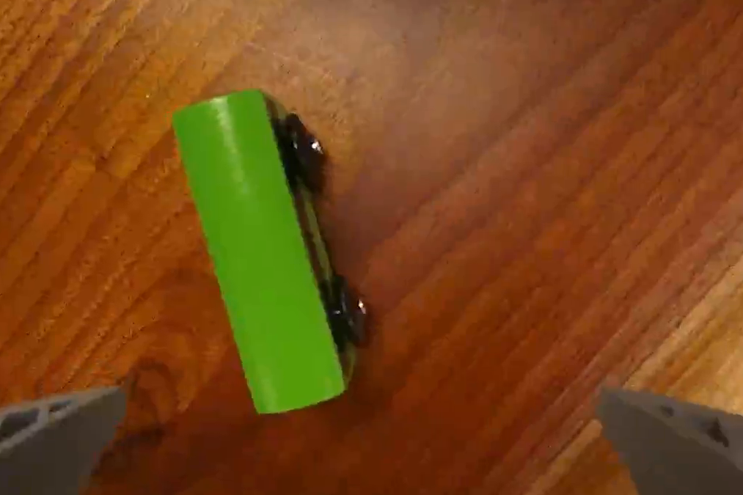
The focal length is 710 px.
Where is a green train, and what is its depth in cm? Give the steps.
Pixel: (258, 251)
Endpoints: (233, 92), (324, 402)
Apparent size = sqrt((324 - 233)^2 + (402 - 92)^2) = 323 px
Actual size ≈ 7.0 cm
Distance from the camera = focal length * actual size / apparent size = 710 * 7.0 / 323 = 15.4 cm
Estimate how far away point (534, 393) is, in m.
0.189
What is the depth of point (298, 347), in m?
0.154
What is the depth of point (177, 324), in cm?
19.6
